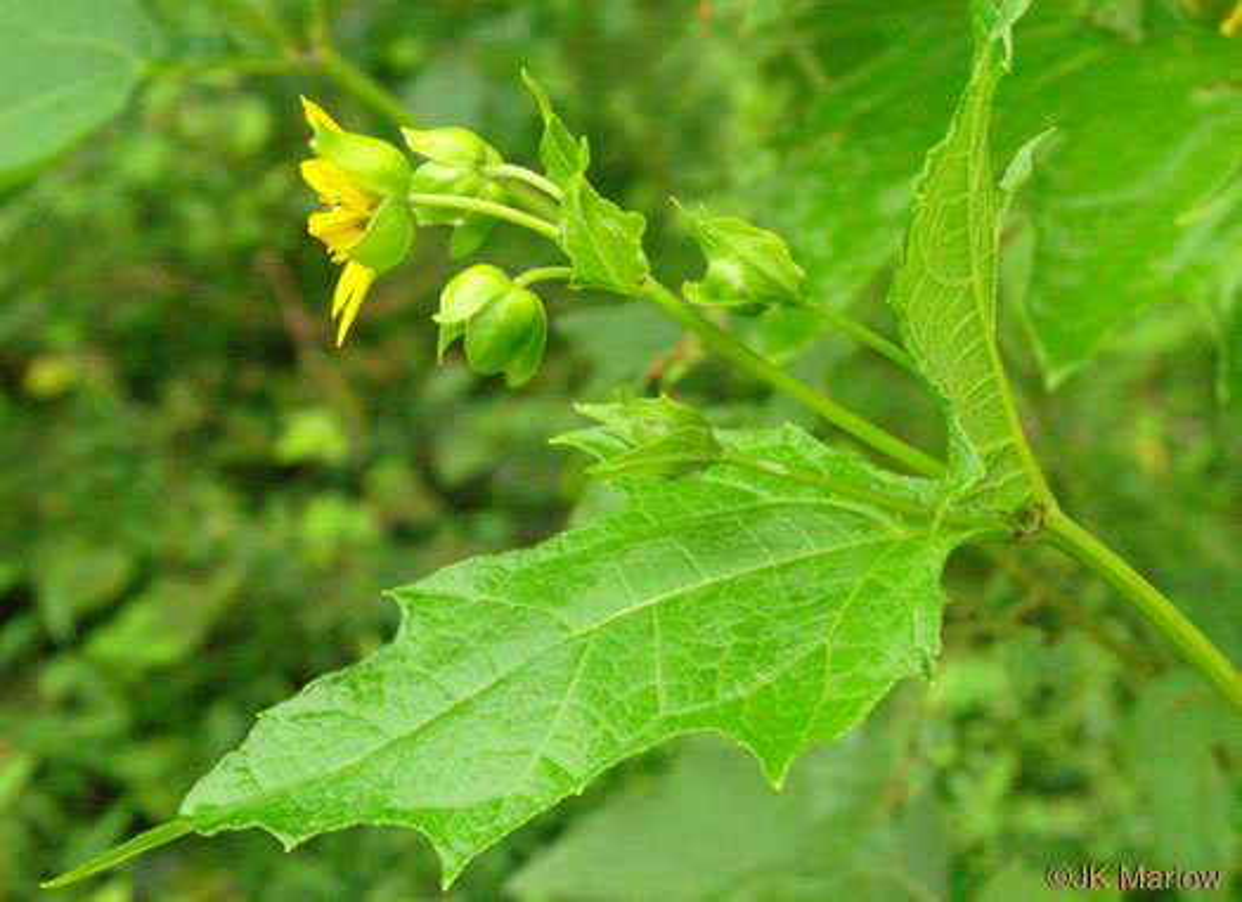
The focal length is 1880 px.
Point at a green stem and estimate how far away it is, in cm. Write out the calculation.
Position in the image: (788, 382)
Edges: (642, 290), (938, 477)
Apparent size = √((938 - 642)² + (477 - 290)²) = 350 px
Real size ≈ 4.7 cm
Distance = focal length · real size / apparent size = 1880 · 4.7 / 350 = 25.2 cm
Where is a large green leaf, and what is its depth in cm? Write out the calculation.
Position in the image: (609, 656)
Edges: (183, 813), (964, 536)
Apparent size = √((964 - 183)² + (813 - 536)²) = 829 px
Real size ≈ 11.3 cm
Distance = focal length · real size / apparent size = 1880 · 11.3 / 829 = 25.6 cm
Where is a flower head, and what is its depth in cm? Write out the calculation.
Position in the image: (356, 209)
Edges: (322, 110), (344, 339)
Apparent size = √((344 - 322)² + (339 - 110)²) = 230 px
Real size ≈ 3.2 cm
Distance = focal length · real size / apparent size = 1880 · 3.2 / 230 = 26.2 cm
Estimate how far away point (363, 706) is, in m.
0.25
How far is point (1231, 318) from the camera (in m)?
0.33
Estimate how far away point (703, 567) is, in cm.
26.7
